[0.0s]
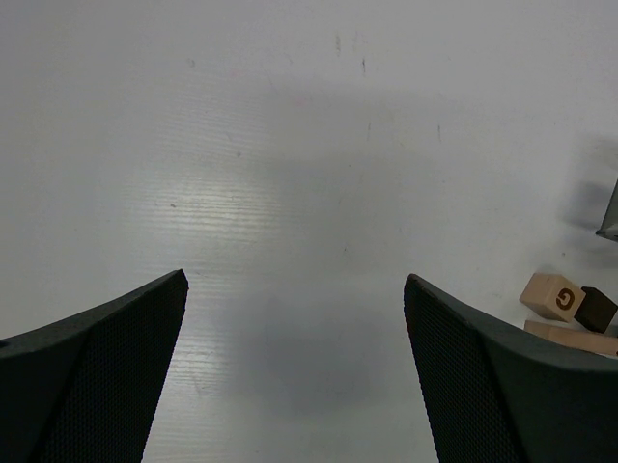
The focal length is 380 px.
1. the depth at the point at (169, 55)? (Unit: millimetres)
roughly 296 mm
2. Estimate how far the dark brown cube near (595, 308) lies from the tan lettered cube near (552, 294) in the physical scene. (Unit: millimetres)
roughly 57 mm
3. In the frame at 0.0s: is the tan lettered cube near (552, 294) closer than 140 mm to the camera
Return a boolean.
false
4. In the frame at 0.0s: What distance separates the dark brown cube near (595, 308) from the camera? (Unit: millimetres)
roughly 324 mm
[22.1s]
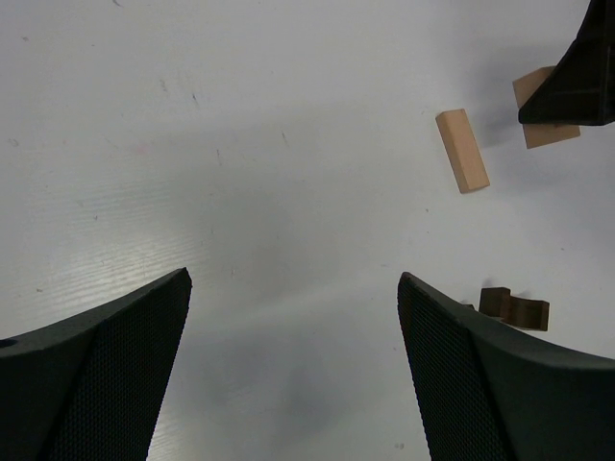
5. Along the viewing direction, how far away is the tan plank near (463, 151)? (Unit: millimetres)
roughly 390 mm
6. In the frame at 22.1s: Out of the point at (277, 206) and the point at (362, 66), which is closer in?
the point at (277, 206)
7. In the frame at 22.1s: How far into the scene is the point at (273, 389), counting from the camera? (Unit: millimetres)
roughly 307 mm
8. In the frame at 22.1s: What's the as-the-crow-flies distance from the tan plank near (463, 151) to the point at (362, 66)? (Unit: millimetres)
roughly 137 mm
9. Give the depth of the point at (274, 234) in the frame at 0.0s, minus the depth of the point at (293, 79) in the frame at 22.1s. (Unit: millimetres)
-62 mm
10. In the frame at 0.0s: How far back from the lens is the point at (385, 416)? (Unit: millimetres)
roughly 307 mm
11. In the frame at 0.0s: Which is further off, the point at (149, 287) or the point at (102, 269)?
the point at (102, 269)
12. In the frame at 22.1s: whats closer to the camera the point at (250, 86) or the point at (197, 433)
the point at (197, 433)
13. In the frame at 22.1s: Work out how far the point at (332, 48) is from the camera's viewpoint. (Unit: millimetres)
roughly 384 mm
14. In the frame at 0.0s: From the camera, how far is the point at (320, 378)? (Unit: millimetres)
roughly 301 mm
